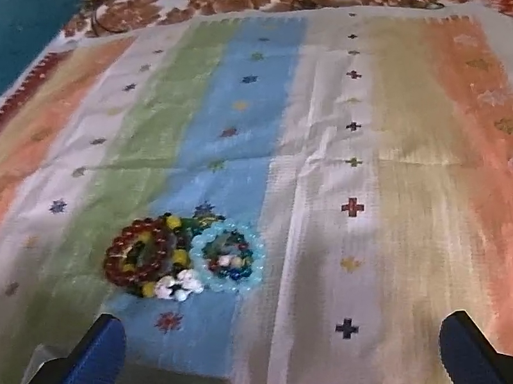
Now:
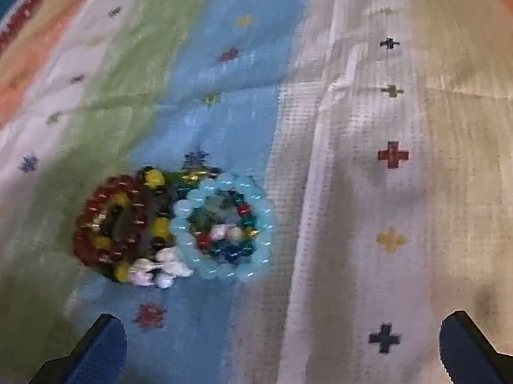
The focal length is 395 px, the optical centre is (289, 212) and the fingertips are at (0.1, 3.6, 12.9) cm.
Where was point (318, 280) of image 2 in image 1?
[298, 292]
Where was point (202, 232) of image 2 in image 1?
[212, 259]
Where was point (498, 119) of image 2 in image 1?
[433, 180]
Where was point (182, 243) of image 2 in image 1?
[198, 266]
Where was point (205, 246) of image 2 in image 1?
[215, 268]
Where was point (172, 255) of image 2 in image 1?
[190, 274]
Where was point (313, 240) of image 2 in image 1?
[294, 265]
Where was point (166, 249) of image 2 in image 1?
[184, 271]
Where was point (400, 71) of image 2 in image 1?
[360, 147]
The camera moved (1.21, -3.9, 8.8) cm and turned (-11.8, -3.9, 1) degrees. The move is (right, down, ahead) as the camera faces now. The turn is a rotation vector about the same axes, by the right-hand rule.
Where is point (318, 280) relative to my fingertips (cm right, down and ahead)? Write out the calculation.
Same point in image 1: (298, 292)
Lens distortion: small
Corrected for the turn = (298, 292) rotated by (11.8, 3.9, -1) degrees = (325, 209)
Shift in y = 209 − 280 = -71 px
Pixels from centre = 209 − 212 = -3 px
Depth = (focal length × move down − pixels from centre × move ahead) / shift = (395 × (-3.9) − (-3) × 8.8) / (-71) = (-1540.5 − (-26.4)) / (-71) = -1514.1 / (-71) = 21.3 cm
Right of the camera = (x − centre x) × depth / focal length = (318 − 289) × 21.3 / 395 = 1.6 cm
Down from the camera = (y − centre y) × depth / focal length = (280 − 212) × 21.3 / 395 = 3.7 cm
From the fingertips = (right, down, depth) − fingertips = (1.6, 3.7, 21.3) − (0.1, 3.6, 12.9) = (1.5, 0.1, 8.4) cm
If I closed now, would that point be between the fingertips? no
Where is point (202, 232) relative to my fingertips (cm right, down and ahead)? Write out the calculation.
Same point in image 1: (212, 259)
Lens distortion: small
Corrected for the turn = (212, 259) rotated by (11.8, 3.9, -1) degrees = (240, 178)
Shift in y = 178 − 232 = -54 px
Pixels from centre = 178 − 212 = -34 px
Depth = (focal length × move down − pixels from centre × move ahead) / shift = (395 × (-3.9) − (-34) × 8.8) / (-54) = (-1540.5 − (-299.2)) / (-54) = -1241.3 / (-54) = 23.0 cm
Right of the camera = (x − centre x) × depth / focal length = (202 − 289) × 23.0 / 395 = -5.1 cm
Down from the camera = (y − centre y) × depth / focal length = (232 − 212) × 23.0 / 395 = 1.2 cm
From the fingertips = (right, down, depth) − fingertips = (-5.1, 1.2, 23.0) − (0.1, 3.6, 12.9) = (-5.2, -2.4, 10.1) cm
If I closed now, would that point be between the fingertips? no
